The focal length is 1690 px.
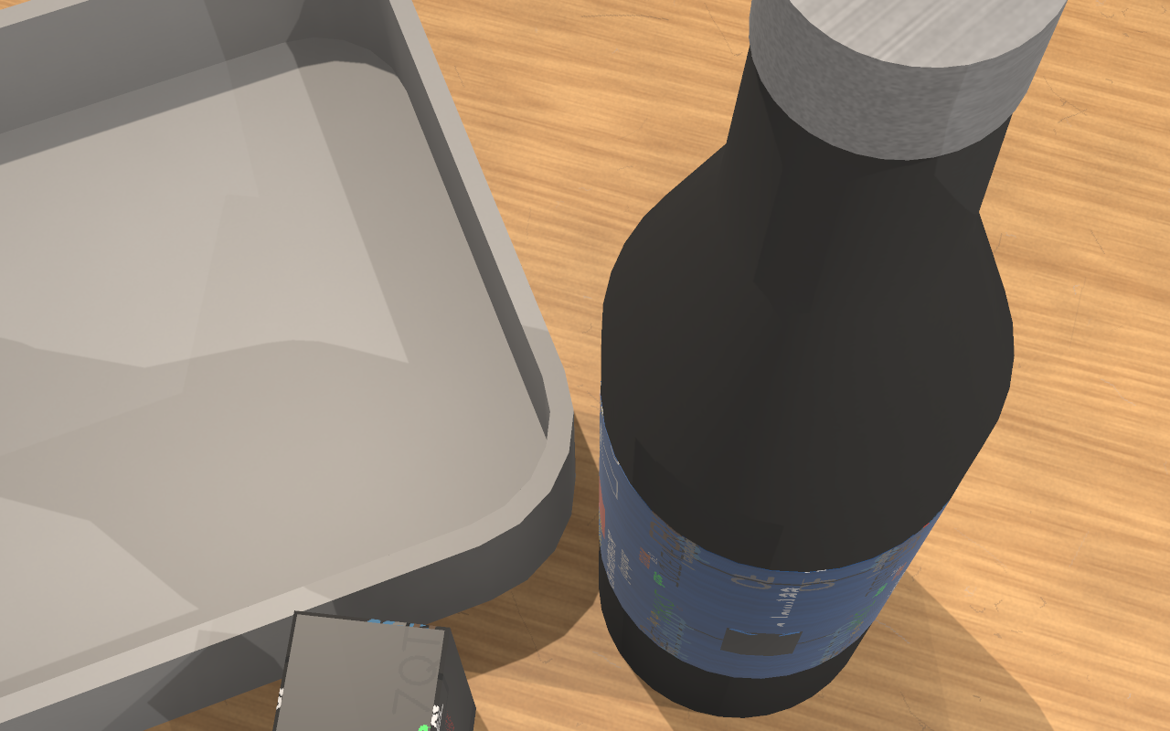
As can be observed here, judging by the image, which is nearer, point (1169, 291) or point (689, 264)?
point (689, 264)

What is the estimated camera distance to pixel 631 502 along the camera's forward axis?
26.8 centimetres

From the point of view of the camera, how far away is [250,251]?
402 mm

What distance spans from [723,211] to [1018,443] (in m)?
0.202

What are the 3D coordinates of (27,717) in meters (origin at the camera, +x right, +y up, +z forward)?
(-0.107, -0.068, 0.324)

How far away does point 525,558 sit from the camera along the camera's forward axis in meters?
0.359

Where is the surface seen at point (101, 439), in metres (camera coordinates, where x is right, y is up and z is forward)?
(-0.110, -0.017, 0.384)

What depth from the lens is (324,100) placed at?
41.8 cm

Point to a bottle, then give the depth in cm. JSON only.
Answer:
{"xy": [807, 345], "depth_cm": 20.8}

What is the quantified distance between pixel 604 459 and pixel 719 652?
5.4 centimetres

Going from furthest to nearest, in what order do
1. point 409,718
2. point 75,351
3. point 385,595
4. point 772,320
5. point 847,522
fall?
1. point 75,351
2. point 385,595
3. point 409,718
4. point 847,522
5. point 772,320

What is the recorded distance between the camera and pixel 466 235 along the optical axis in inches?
15.67

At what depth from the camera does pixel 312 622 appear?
11.63 inches

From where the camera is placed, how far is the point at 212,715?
0.362 m

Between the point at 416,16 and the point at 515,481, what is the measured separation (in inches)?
4.21

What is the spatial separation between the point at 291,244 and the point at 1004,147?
0.575 ft

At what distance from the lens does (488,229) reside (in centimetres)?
36.0

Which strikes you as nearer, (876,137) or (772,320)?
(876,137)
